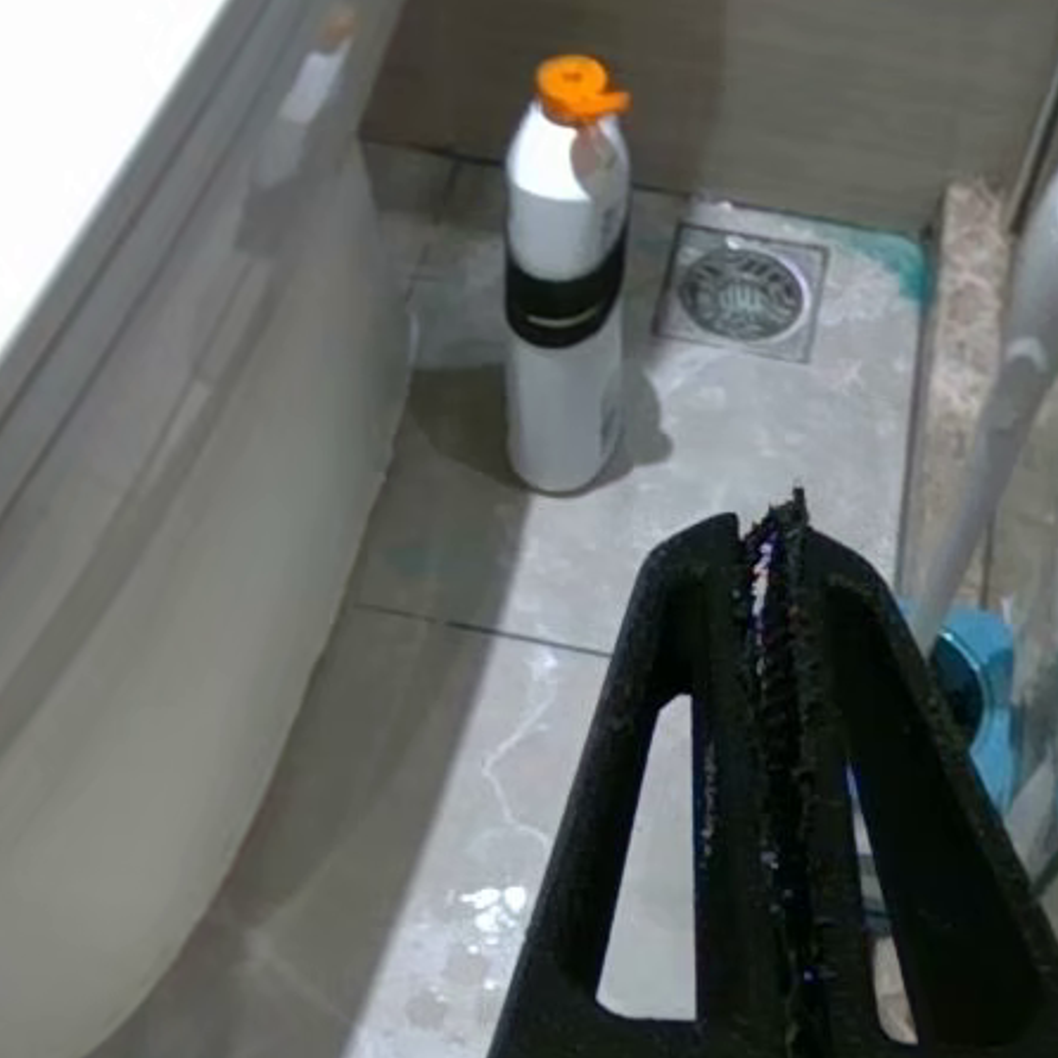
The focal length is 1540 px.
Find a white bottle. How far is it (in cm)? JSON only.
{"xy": [568, 148], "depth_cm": 69.7}
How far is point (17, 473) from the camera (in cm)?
39.3
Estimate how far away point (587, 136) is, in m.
0.694
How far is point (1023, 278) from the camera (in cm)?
45.0
